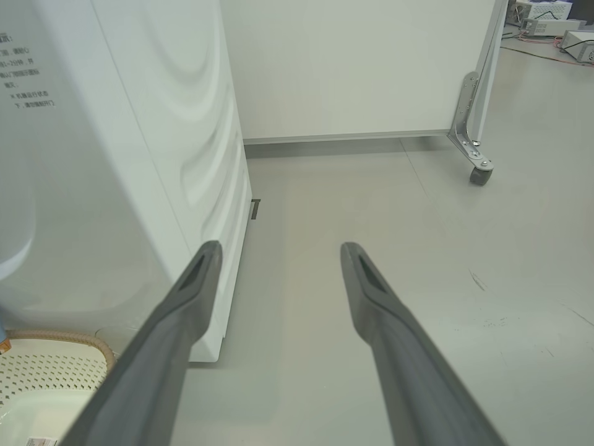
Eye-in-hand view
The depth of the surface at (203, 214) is 16 in.
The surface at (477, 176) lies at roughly 32 in from the camera.
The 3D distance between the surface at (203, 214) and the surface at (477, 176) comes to 28 in.
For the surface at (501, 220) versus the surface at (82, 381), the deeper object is the surface at (501, 220).
